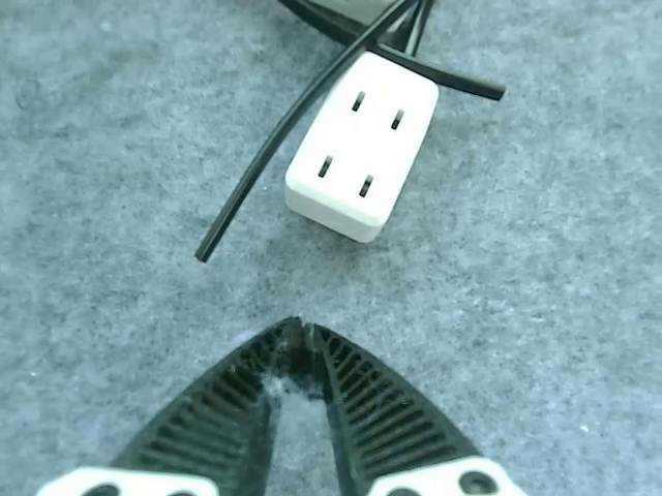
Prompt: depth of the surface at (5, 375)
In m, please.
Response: 0.139 m

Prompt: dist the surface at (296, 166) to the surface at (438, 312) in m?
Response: 0.061 m

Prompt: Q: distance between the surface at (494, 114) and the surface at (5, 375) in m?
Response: 0.172 m

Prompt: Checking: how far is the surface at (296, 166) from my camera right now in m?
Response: 0.127 m

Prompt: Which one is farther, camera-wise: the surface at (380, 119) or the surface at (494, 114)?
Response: The surface at (494, 114)

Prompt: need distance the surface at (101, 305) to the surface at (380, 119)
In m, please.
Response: 0.100 m

